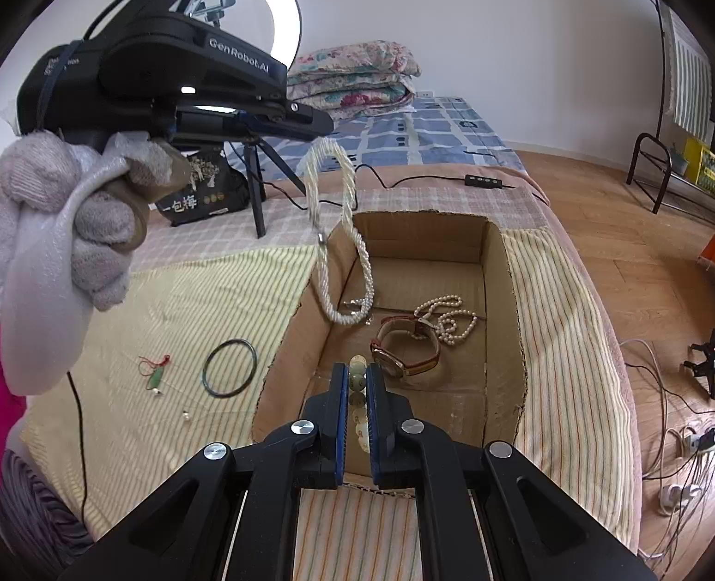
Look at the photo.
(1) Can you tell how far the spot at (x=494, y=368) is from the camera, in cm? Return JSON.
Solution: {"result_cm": 20.8}
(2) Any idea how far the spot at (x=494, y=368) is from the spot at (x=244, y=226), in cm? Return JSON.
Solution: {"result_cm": 45.2}
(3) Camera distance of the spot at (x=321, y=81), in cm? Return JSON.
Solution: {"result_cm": 87.6}
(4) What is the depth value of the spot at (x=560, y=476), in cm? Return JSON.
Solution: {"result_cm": 14.7}
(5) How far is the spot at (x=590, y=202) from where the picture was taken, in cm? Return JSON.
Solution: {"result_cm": 90.9}
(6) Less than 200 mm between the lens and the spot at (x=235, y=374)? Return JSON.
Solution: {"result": false}
